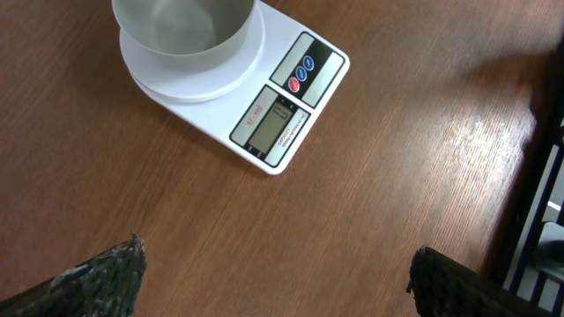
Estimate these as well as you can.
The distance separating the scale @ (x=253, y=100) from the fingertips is twenty-one centimetres.
